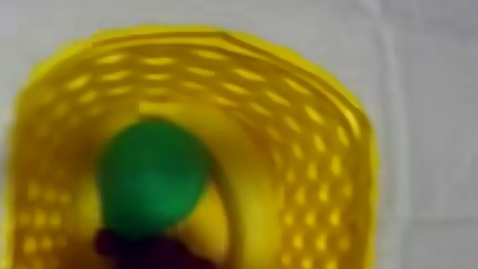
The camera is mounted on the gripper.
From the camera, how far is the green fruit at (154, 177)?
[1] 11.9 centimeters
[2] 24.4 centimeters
2
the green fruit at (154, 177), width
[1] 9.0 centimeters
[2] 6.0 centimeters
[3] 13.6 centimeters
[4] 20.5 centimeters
2
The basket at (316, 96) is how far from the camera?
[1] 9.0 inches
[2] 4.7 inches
1
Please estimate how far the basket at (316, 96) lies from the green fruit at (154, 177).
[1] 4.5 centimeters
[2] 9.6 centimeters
2
